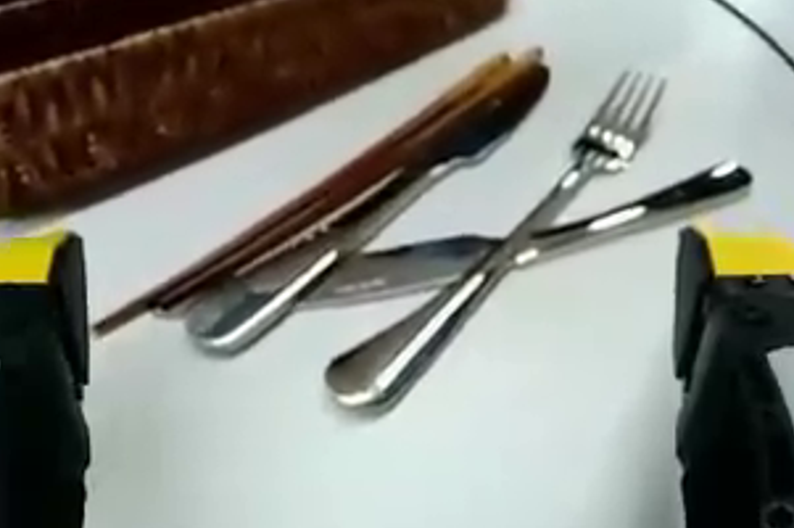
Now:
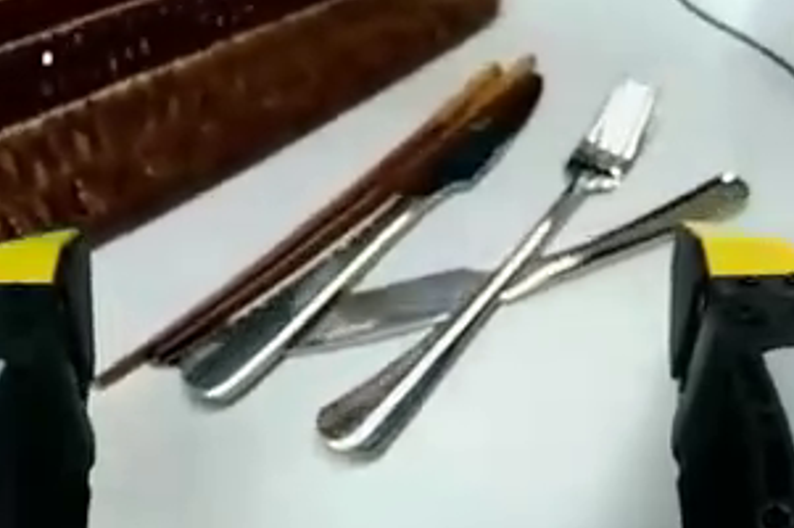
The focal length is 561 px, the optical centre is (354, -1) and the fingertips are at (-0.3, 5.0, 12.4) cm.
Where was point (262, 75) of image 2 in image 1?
[278, 43]
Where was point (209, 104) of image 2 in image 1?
[227, 65]
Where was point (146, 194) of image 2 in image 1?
[156, 151]
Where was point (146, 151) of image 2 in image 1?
[160, 108]
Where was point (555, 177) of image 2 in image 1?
[563, 157]
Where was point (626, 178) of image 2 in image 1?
[633, 160]
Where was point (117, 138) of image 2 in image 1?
[133, 90]
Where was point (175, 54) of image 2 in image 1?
[195, 13]
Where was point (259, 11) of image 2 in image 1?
out of view
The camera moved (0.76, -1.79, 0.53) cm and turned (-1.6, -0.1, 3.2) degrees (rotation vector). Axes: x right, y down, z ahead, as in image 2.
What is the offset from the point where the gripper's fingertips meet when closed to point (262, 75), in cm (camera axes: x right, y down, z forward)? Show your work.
In image 1: (278, 43)
Lens distortion: small
With the camera's turn undone = (278, 43) rotated by (1.6, 0.1, -3.2) degrees = (281, 31)
Shift in y = 31 - 75 = -44 px
Pixels from centre = 31 - (-1) = 32 px
Depth = (focal length · move down - pixels from centre · move ahead) / shift = (561 · (-1.79) - 32 · 0.53) / (-44) = (-1004.19 - 16.96) / (-44) = -1021.15 / (-44) = 23.2 cm
Right of the camera = (x - centre x) · depth / focal length = (262 - 354) · 23.2 / 561 = -3.8 cm
Down from the camera = (y - centre y) · depth / focal length = (75 - (-1)) · 23.2 / 561 = 3.1 cm
Offset = (right, down, depth) - fingertips = (-3.8, 3.1, 23.2) - (-0.3, 5.0, 12.4) = (-3.5, -1.9, 10.8) cm
Between the fingers? no
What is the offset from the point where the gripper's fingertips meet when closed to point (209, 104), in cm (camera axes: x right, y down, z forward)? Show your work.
In image 1: (227, 65)
Lens distortion: small
With the camera's turn undone = (227, 65) rotated by (1.6, 0.1, -3.2) degrees = (232, 56)
Shift in y = 56 - 104 = -48 px
Pixels from centre = 56 - (-1) = 57 px
Depth = (focal length · move down - pixels from centre · move ahead) / shift = (561 · (-1.79) - 57 · 0.53) / (-48) = (-1004.19 - 30.21) / (-48) = -1034.4 / (-48) = 21.6 cm
Right of the camera ≈ -5.7 cm
Down from the camera ≈ 4.1 cm
Offset = (right, down, depth) - fingertips = (-5.7, 4.1, 21.6) - (-0.3, 5.0, 12.4) = (-5.4, -0.9, 9.2) cm
Between the fingers? no
